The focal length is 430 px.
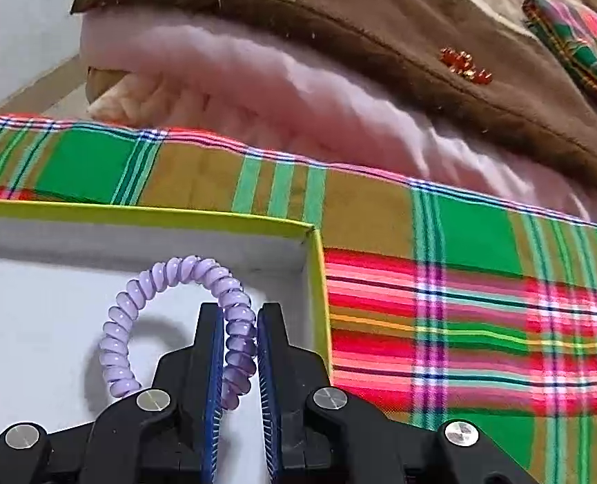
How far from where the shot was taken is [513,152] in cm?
29.7

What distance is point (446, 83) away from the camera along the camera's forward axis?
0.303 m

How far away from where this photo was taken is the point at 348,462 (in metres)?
0.063

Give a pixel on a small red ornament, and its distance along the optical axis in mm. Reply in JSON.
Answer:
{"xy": [467, 65], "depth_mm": 341}

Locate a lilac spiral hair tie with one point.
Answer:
[170, 279]

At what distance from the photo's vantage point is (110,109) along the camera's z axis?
0.355m

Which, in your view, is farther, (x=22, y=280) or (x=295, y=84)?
(x=295, y=84)

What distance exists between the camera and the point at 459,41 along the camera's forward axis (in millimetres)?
368

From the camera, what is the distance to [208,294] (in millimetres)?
163

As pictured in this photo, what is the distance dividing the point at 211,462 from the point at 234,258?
10.2cm

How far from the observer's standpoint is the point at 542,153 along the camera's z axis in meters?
0.289

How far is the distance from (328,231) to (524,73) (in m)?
0.324

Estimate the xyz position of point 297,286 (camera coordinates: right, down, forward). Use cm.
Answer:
(0.0, 1.7, 16.2)

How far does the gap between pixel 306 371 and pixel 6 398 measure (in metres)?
0.122

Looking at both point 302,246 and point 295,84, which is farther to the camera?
point 295,84

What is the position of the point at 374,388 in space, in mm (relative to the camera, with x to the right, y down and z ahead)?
(30, 55, 152)

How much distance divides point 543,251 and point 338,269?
11.2 centimetres

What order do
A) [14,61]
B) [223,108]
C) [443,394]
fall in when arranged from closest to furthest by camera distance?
[443,394]
[223,108]
[14,61]

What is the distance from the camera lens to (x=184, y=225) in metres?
0.152
